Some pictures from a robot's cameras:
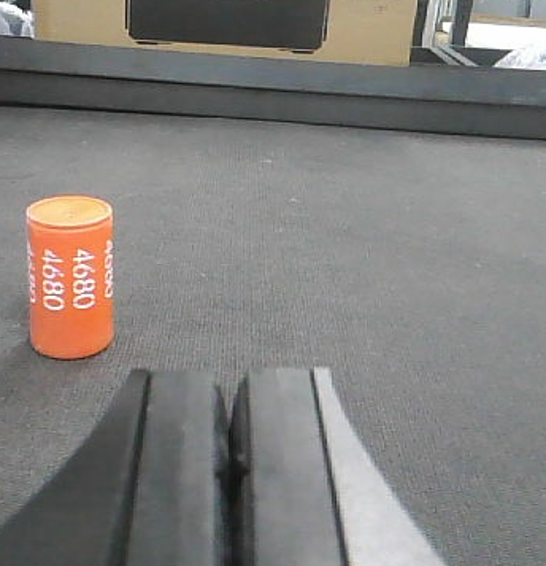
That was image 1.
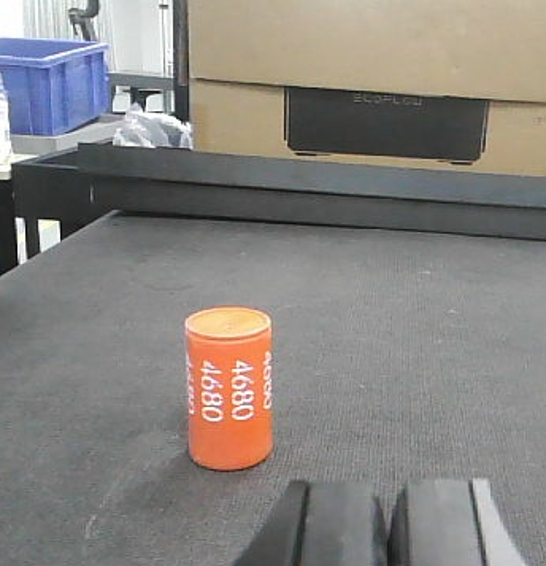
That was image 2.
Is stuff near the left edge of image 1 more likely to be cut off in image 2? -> No.
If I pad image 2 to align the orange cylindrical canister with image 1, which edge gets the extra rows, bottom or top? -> Bottom.
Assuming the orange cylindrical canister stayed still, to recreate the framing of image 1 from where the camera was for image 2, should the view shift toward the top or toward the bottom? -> Toward the bottom.
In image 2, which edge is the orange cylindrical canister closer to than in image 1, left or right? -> Right.
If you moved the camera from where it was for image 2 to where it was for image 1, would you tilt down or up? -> Down.
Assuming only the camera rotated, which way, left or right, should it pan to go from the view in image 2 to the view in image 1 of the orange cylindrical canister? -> Right.
